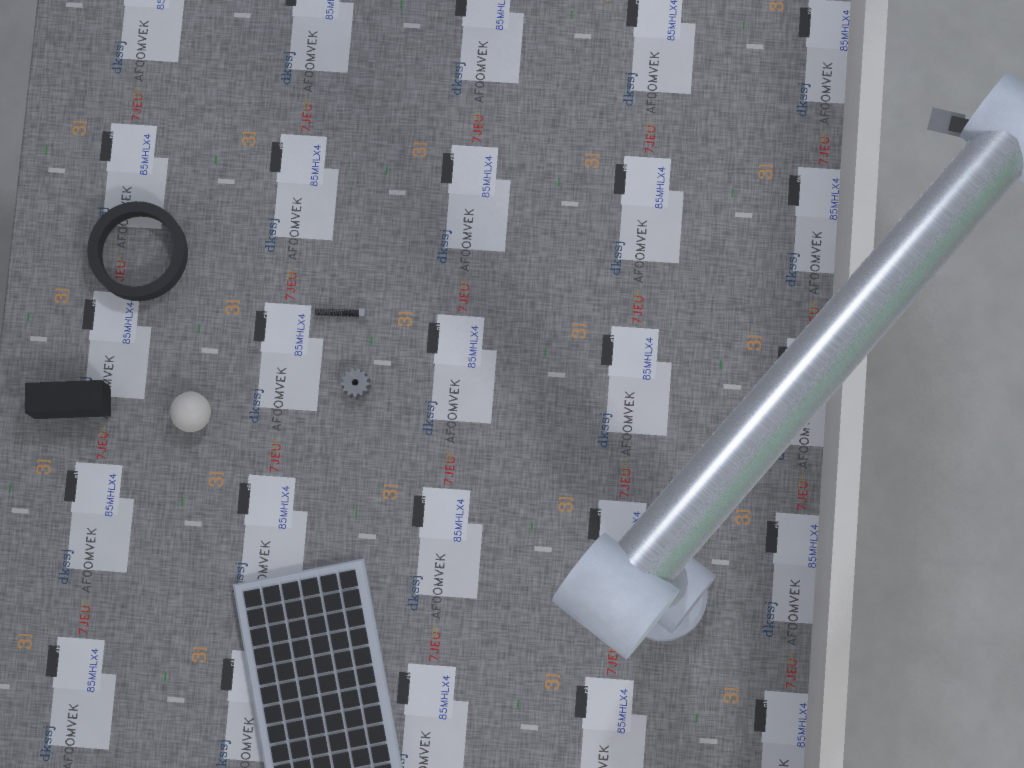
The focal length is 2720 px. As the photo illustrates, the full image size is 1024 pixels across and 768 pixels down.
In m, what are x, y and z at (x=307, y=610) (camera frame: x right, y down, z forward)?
(-0.198, 0.219, 2.634)

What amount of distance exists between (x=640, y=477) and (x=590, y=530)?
0.07m

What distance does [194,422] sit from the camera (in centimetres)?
265.2

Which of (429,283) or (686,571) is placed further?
(429,283)

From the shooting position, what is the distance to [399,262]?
8.862 feet

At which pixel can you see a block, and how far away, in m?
(68, 399), 2.653 m

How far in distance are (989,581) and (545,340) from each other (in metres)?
0.82

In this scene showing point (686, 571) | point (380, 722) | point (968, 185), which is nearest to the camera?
point (968, 185)

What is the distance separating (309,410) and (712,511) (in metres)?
0.72

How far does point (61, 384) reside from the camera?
265.6cm

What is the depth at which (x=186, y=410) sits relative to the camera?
8.688ft

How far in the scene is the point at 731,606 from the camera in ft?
8.63

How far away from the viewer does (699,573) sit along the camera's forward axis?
2.43m

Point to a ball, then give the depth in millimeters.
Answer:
(190, 411), 2648 millimeters

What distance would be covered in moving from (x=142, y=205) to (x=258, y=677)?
1.582 ft

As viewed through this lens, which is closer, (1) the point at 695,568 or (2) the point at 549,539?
(1) the point at 695,568

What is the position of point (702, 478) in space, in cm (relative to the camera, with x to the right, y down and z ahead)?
(14.5, 7.2, 206.5)

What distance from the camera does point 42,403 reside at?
265.4 centimetres

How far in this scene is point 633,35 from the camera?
2.73 metres
